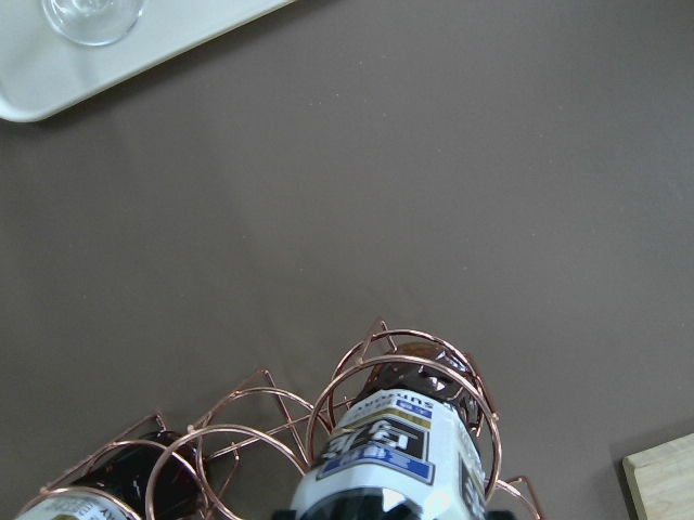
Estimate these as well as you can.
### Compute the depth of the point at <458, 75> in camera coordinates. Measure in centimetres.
34.3cm.

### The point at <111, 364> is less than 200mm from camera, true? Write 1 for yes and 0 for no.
0

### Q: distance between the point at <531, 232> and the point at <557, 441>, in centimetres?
15.4cm.

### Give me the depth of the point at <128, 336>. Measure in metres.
0.356m.

